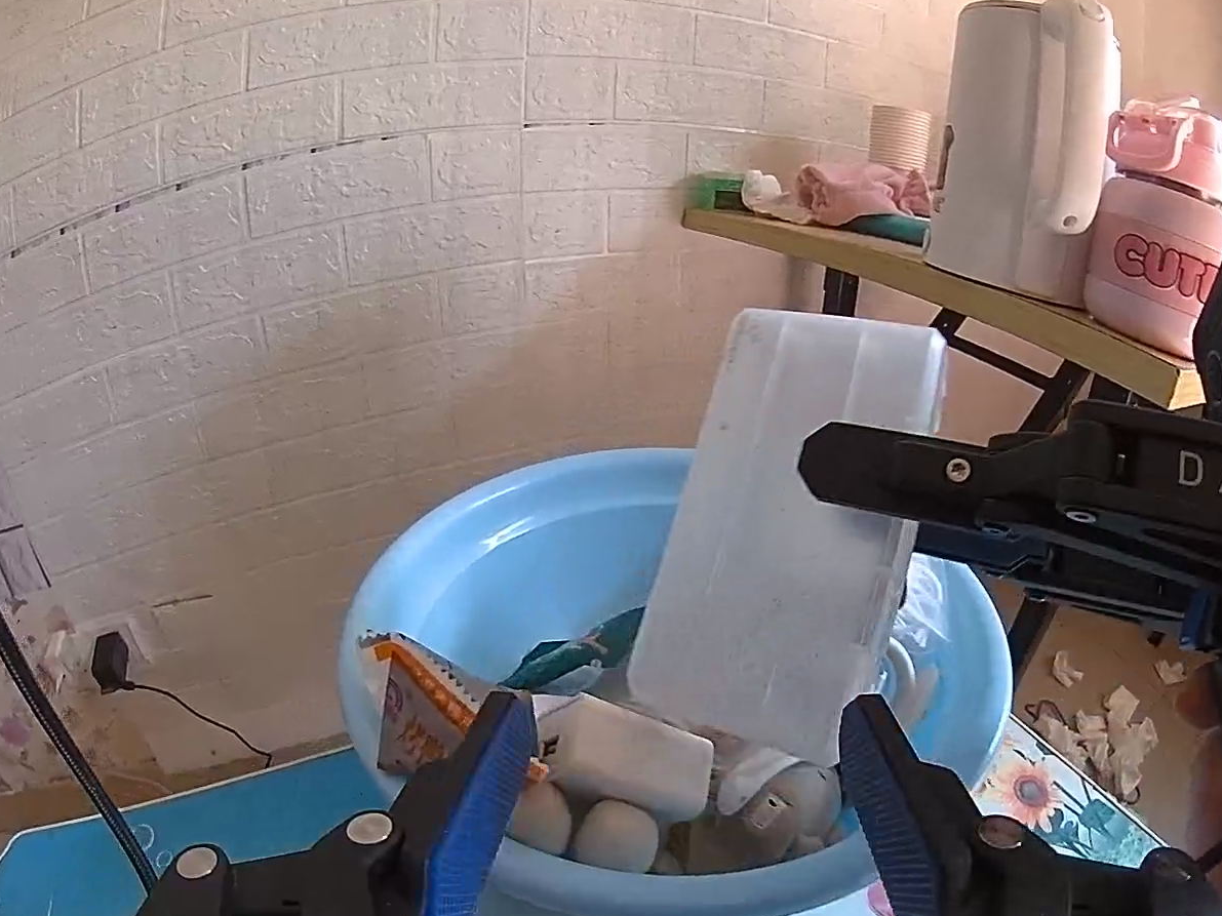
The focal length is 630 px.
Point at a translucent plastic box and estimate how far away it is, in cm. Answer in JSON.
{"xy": [778, 589], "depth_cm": 14.1}
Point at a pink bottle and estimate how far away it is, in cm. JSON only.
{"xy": [1166, 218], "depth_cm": 24.4}
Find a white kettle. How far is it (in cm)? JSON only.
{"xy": [1034, 93], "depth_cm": 27.4}
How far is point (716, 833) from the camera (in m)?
0.184
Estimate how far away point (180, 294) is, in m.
0.452
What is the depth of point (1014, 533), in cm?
11.9
